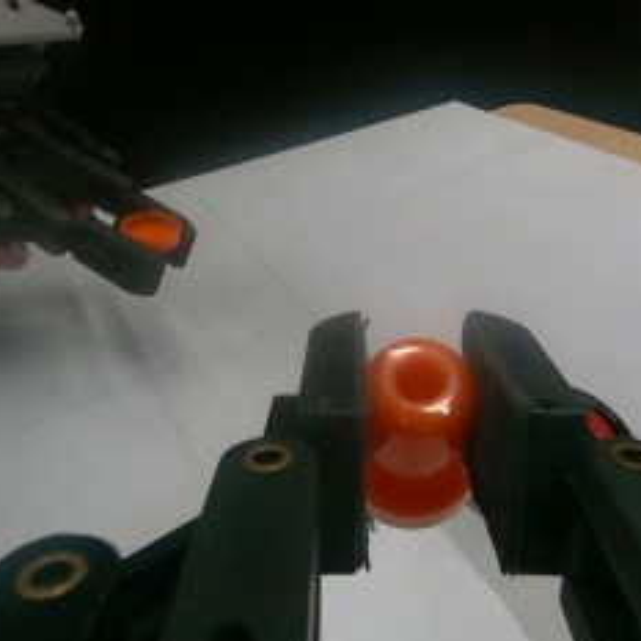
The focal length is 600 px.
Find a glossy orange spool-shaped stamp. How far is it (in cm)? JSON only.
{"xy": [422, 383], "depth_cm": 8.6}
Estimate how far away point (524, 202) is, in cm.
42.3
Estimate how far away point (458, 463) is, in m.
0.091
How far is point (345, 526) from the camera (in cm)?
7.2
